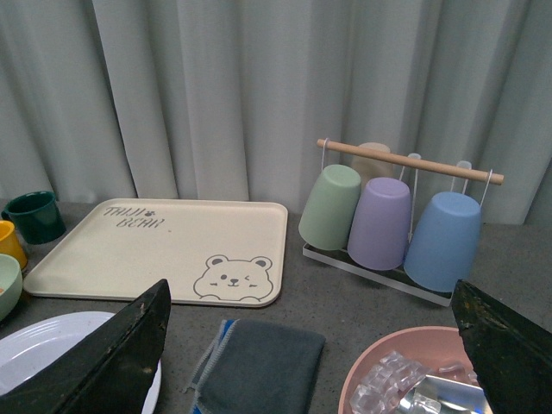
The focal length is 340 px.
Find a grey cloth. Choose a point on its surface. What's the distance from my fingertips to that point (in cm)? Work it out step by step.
Where the fingertips would meet: pixel (303, 288), depth ~ 10.0 cm
Grey cloth: pixel (257, 366), depth ~ 37.2 cm
Ahead = object depth - fingertip depth = 37.2 - 10.0 = 27.2 cm
Right of the fingertips ~ -2.9 cm
Down from the fingertips ~ 14.7 cm
Total distance = sqrt(ahead**2 + right**2 + down**2) = sqrt(27.2**2 + (-2.9)**2 + 14.7**2) = 31.1 cm
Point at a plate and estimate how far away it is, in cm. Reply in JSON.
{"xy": [31, 348], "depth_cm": 40.4}
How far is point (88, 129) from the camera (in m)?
0.63
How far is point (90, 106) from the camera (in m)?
0.61
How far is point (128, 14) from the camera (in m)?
0.51
